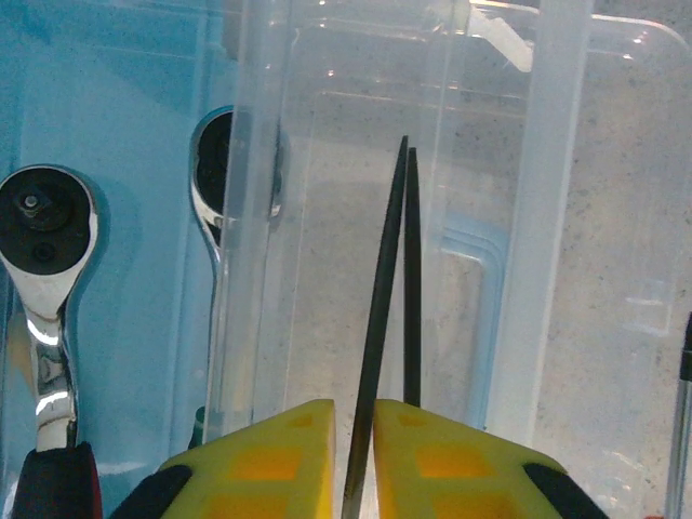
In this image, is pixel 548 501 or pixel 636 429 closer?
pixel 548 501

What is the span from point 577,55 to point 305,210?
151 millimetres

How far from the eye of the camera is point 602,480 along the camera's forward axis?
218 millimetres

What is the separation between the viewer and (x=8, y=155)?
0.196 meters

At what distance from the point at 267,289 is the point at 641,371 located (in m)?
0.194

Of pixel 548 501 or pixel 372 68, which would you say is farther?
pixel 372 68

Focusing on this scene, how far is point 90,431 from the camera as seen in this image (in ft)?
0.674

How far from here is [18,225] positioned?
111 mm

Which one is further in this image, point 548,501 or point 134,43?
point 134,43

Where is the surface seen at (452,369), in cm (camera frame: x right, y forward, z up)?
(5.2, 21.1, -5.3)

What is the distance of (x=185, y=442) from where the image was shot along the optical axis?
20.9 cm

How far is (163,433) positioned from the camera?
207mm

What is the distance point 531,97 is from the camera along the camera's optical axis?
8.01 inches

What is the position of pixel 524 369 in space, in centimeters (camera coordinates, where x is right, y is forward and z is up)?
(8.9, 21.2, -5.3)

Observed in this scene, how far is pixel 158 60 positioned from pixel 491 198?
0.170 m

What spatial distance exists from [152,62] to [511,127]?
0.172 meters

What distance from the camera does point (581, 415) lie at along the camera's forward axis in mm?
215
